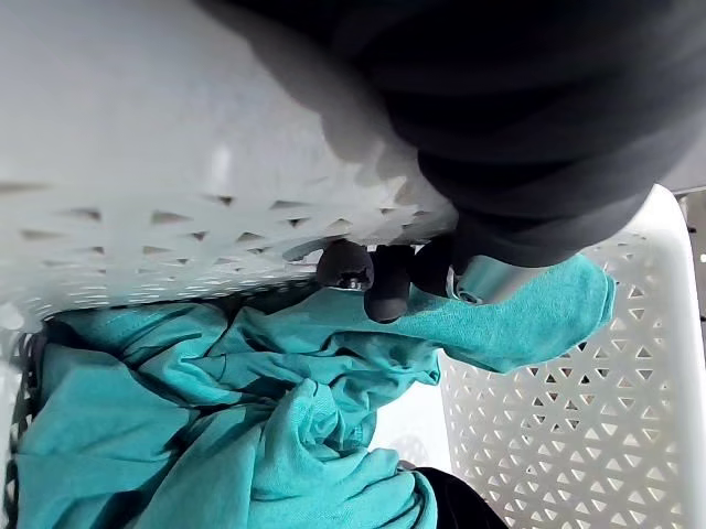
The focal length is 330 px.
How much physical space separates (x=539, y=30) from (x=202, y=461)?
15.9 centimetres

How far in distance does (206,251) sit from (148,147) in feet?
0.14

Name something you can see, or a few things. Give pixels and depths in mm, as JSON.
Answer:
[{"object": "teal cloth", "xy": [222, 419], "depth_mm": 142}]

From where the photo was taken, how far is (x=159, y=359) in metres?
0.14

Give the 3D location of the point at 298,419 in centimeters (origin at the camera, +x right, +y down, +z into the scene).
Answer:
(-2.6, 5.9, 13.6)

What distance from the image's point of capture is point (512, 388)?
0.25 meters

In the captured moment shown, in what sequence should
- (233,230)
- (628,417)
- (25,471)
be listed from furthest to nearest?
(628,417), (25,471), (233,230)

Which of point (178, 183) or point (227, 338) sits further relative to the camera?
point (227, 338)

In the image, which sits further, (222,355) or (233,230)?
(222,355)

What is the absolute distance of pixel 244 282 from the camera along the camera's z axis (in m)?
0.14

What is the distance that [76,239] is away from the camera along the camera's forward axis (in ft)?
0.21

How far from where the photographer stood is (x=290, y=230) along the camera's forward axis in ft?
0.26

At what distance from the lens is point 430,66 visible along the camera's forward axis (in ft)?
0.14

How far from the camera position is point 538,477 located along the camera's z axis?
0.779ft

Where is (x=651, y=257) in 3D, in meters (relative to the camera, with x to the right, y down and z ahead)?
(0.153, -0.009, 0.175)

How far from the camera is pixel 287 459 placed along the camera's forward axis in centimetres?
12.9

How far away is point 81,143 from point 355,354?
137 mm

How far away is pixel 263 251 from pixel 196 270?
2.2 centimetres
